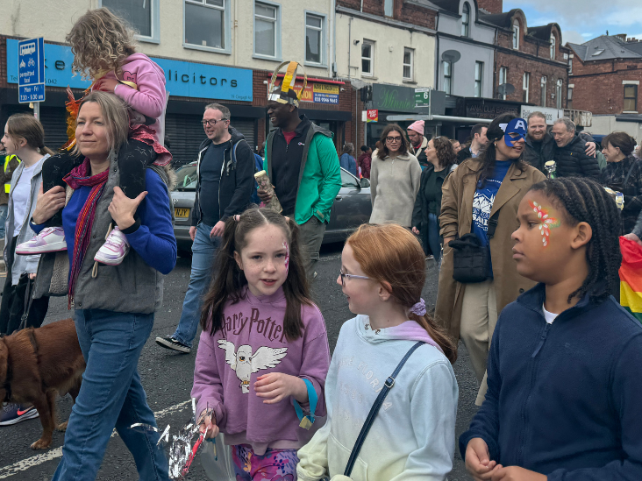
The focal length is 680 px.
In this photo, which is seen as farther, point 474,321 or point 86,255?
point 474,321

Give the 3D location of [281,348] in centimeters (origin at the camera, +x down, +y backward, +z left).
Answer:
(38, -241, 14)

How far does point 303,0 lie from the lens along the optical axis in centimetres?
2222

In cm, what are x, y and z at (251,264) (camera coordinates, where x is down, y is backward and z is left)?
(9, -245, 25)

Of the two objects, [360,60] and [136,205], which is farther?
[360,60]

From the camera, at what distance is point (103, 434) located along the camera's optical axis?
2662 millimetres

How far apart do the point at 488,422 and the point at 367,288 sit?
0.51m

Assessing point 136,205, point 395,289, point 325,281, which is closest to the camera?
point 395,289

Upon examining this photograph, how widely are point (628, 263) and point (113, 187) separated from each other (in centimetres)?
292

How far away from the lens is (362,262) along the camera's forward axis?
205 centimetres

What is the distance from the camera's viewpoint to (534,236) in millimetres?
1754

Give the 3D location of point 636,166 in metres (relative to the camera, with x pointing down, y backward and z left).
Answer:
(-0.73, -6.69, -3.11)

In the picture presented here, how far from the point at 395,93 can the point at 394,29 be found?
2.51 m

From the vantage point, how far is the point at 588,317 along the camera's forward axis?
1678mm

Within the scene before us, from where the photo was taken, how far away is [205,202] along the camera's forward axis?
5874mm

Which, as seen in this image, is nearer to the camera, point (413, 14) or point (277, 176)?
point (277, 176)

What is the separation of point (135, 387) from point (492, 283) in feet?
7.26

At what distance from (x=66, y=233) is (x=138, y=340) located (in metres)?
0.53

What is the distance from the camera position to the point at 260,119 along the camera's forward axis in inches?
845

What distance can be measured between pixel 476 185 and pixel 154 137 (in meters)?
2.15

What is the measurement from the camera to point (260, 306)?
2.47m

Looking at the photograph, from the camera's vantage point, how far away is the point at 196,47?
19.2 meters

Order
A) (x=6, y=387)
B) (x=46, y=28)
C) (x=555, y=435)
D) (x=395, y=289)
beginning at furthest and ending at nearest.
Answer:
(x=46, y=28) > (x=6, y=387) > (x=395, y=289) > (x=555, y=435)
